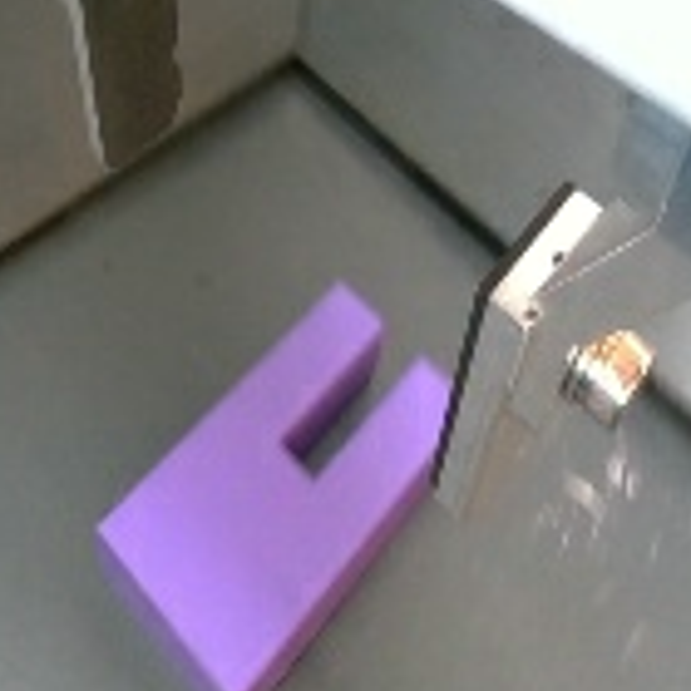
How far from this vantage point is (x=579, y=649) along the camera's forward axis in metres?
0.222

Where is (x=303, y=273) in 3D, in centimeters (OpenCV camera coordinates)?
(-1.6, -1.9, 27.9)

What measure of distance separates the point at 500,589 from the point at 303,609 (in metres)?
0.066

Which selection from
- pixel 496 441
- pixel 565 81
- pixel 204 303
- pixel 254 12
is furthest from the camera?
pixel 254 12

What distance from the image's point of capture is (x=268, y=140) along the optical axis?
12.34 inches

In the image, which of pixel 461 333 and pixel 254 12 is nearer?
pixel 461 333

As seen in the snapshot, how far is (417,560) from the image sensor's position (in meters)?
0.228

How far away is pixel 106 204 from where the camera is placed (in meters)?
0.281

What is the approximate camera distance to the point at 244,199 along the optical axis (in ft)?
0.964

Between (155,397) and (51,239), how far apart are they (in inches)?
2.60

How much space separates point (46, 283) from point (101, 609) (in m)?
0.097

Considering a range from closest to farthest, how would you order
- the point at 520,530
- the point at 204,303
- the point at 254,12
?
the point at 520,530
the point at 204,303
the point at 254,12

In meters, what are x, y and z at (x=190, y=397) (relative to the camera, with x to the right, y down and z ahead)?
(-0.050, 0.013, 0.243)

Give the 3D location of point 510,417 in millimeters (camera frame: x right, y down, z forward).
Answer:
(24, 8, 118)

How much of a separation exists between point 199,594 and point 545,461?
0.121 meters

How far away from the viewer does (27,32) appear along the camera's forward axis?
25.5 cm

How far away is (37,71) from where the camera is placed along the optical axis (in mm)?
258

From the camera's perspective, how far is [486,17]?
0.302 m

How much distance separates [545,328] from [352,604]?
0.125 m

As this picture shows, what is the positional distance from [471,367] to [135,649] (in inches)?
4.82

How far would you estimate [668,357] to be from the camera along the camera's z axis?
26.6 centimetres

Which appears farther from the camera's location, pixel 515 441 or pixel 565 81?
pixel 565 81

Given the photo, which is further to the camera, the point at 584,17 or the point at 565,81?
the point at 565,81
